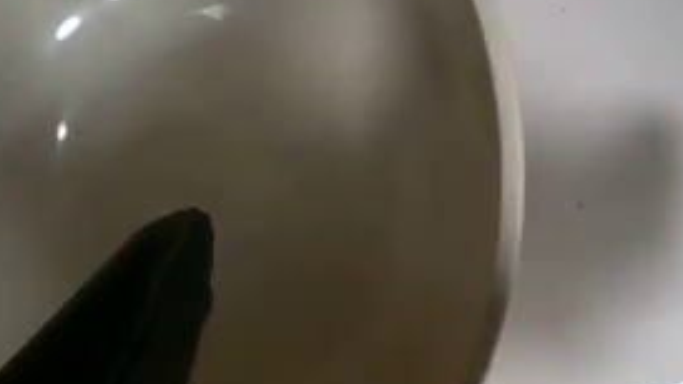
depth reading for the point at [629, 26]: 18.0 centimeters.
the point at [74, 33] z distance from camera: 18.6 centimeters.
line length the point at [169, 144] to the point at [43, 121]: 2.7 centimeters.
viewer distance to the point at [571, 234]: 18.3 centimeters.
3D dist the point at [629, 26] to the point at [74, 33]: 12.1 centimeters.
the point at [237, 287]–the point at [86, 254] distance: 3.5 centimeters.
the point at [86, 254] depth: 18.7 centimeters.
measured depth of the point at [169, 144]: 18.7 centimeters.
